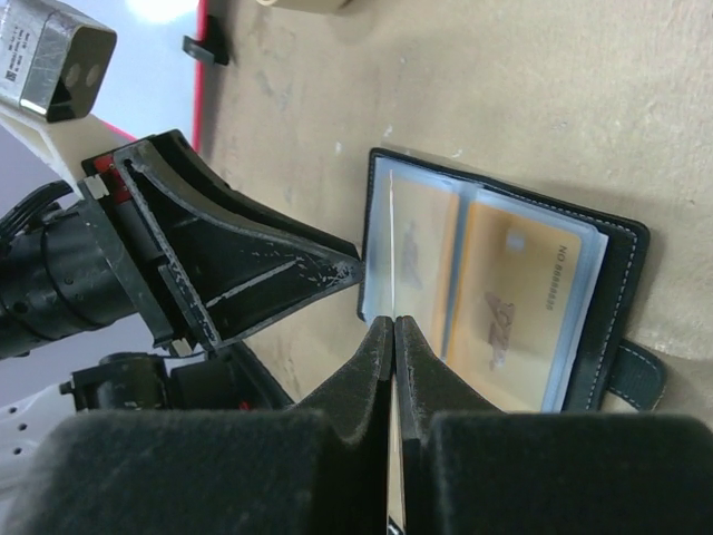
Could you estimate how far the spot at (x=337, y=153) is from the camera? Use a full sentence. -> Looking through the camera, the spot at (x=337, y=153) is about 310 millimeters away.
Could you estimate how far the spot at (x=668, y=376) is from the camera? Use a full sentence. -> Looking through the camera, the spot at (x=668, y=376) is about 149 millimeters away.
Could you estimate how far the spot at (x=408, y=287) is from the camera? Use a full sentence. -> Looking through the camera, the spot at (x=408, y=287) is about 248 millimeters away.
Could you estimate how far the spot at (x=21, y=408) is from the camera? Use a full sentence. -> Looking through the camera, the spot at (x=21, y=408) is about 420 millimeters away.
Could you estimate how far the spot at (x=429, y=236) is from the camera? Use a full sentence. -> Looking through the camera, the spot at (x=429, y=236) is about 228 millimeters away.
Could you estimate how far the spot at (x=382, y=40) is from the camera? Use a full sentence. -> Looking through the camera, the spot at (x=382, y=40) is about 256 millimeters away.
